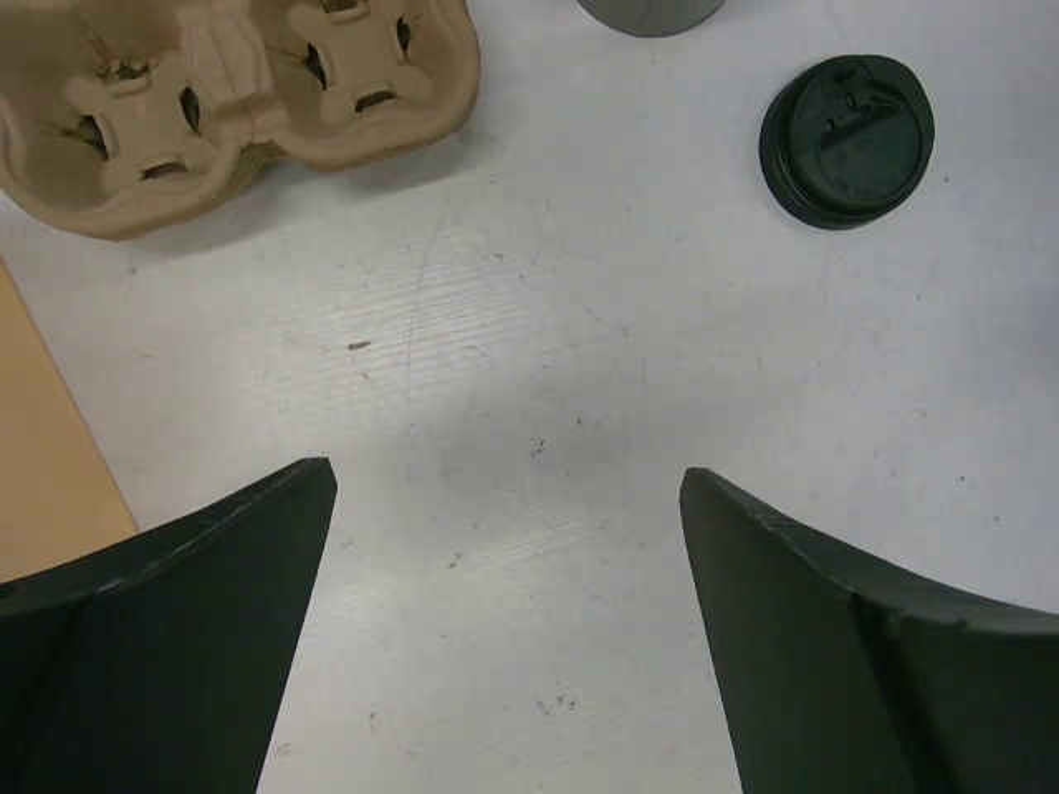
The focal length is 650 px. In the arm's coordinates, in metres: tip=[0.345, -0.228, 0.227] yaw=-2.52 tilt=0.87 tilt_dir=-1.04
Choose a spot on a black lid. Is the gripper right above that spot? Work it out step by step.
Black lid: at (848, 133)
Where the gripper would land: (483, 426)
Error right in the picture ≈ 0.191 m
Error up in the picture ≈ 0.156 m
Picture right, in the arm's axes = (cos(yaw), sin(yaw)) = (cos(-2.52), sin(-2.52)) = (-0.813, -0.582)
Picture up, in the arm's axes = (-sin(yaw), cos(yaw)) = (0.582, -0.813)
Move = error right × picture right + error up × picture up = 0.191 × (-0.813, -0.582) + 0.156 × (0.582, -0.813) = (-0.064, -0.238) m
Target = tip + move = (0.345, -0.228) + (-0.064, -0.238) = (0.281, -0.466) m
Distance to move = √((-0.064)² + (-0.238)²) = 0.246 m
Lined up (within 0.02 m)? 0.246 ≥ 0.02, so no
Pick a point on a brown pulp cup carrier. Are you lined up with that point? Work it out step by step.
Brown pulp cup carrier: at (144, 108)
Where the gripper would land: (483, 426)
Error right in the picture ≈ -0.163 m
Error up in the picture ≈ 0.154 m
Picture right, in the arm's axes = (cos(yaw), sin(yaw)) = (cos(-2.52), sin(-2.52)) = (-0.813, -0.582)
Picture up, in the arm's axes = (-sin(yaw), cos(yaw)) = (0.582, -0.813)
Move = error right × picture right + error up × picture up = -0.163 × (-0.813, -0.582) + 0.154 × (0.582, -0.813) = (0.222, -0.030) m
Target = tip + move = (0.345, -0.228) + (0.222, -0.030) = (0.567, -0.258) m
Distance to move = √(0.222² + (-0.030)²) = 0.224 m
Lined up (within 0.02 m)? 0.224 ≥ 0.02, so no
